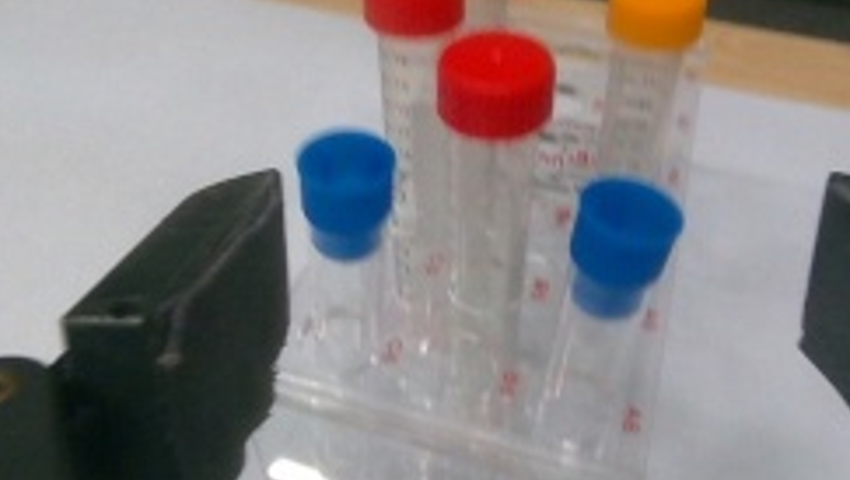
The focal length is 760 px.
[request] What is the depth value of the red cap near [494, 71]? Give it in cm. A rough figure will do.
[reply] 13 cm
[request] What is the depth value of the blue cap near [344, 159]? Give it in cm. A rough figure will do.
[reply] 13 cm
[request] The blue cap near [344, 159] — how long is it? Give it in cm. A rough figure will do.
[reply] 2 cm
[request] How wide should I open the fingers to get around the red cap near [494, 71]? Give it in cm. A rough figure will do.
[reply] 2 cm
